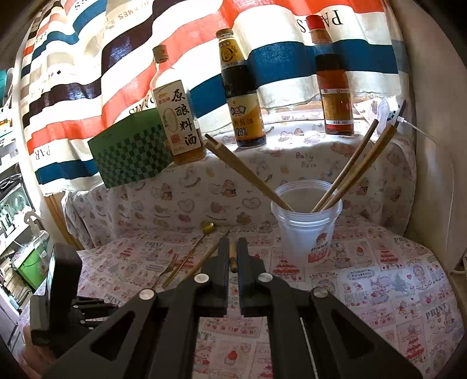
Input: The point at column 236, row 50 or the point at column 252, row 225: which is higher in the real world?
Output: point at column 236, row 50
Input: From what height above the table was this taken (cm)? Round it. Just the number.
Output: 22
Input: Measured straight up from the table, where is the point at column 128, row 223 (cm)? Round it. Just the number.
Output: 3
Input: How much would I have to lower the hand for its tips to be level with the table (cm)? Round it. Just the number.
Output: 13
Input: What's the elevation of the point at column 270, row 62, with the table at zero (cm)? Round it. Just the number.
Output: 29
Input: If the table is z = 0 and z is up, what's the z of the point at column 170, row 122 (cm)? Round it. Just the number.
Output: 23
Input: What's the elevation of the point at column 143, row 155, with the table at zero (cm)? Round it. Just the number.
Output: 19
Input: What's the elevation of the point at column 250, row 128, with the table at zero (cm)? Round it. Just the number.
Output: 18
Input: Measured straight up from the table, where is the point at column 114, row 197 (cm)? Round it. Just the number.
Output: 11
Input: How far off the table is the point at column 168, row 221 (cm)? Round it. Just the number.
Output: 3
